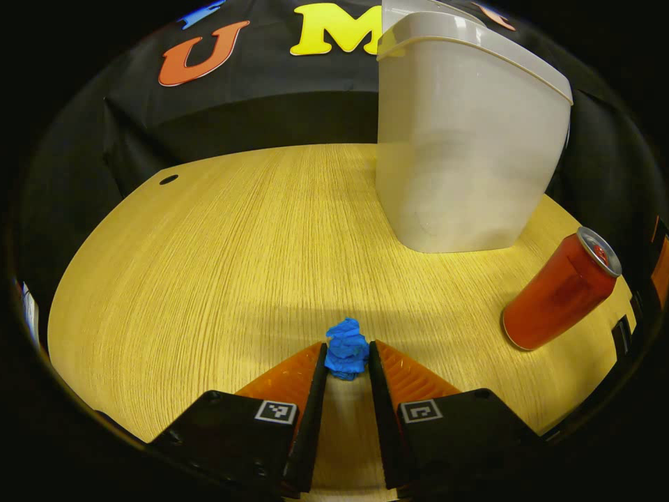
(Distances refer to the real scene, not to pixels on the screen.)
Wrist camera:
### The spot at (355,142) is how far from the spot at (408,103)?
17.8 inches.

### camera to the spot at (440,210) distance pls
6.8 inches.

### Which is the far one, the spot at (334,119) or the spot at (405,192)?
The spot at (334,119).

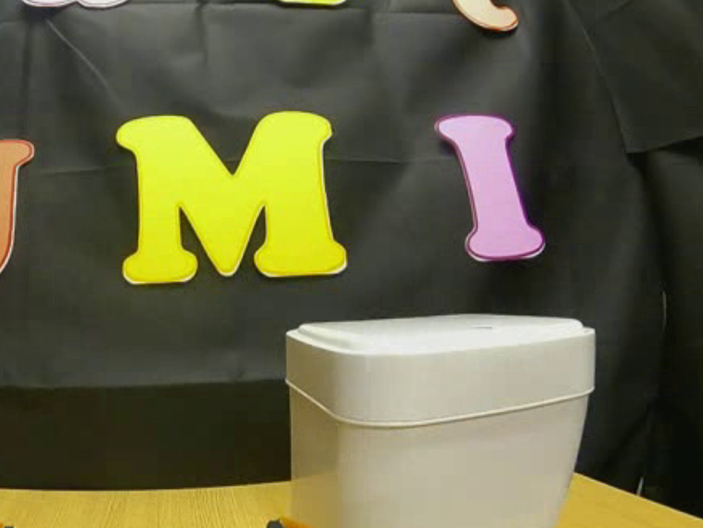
### The spot at (578,480) is how far from the spot at (61,371)?
30.9 inches.

### camera to the spot at (433,522) distance pls
10.6 inches.

### Which is the far one, the spot at (308,132) or the spot at (110,321)?
The spot at (308,132).

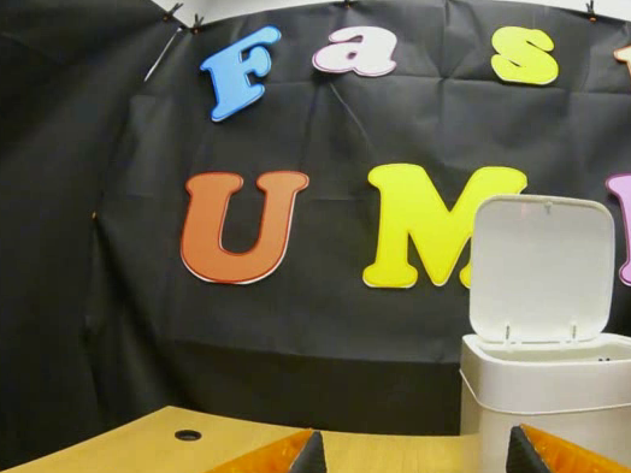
### The spot at (371,355) is how far from the spot at (394,324)?
3.3 inches.

### camera to the spot at (371,355) distance pls
27.5 inches.

### Which is the far one, the spot at (463,161) or the spot at (237,36)?
The spot at (237,36).

